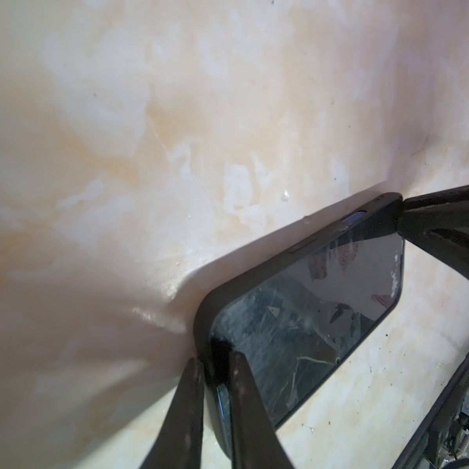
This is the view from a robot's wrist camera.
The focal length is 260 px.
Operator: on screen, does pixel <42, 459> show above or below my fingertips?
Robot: Below
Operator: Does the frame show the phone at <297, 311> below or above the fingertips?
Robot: Above
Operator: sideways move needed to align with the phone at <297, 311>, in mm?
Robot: Right by 37 millimetres
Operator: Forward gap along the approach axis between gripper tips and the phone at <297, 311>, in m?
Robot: 0.024 metres
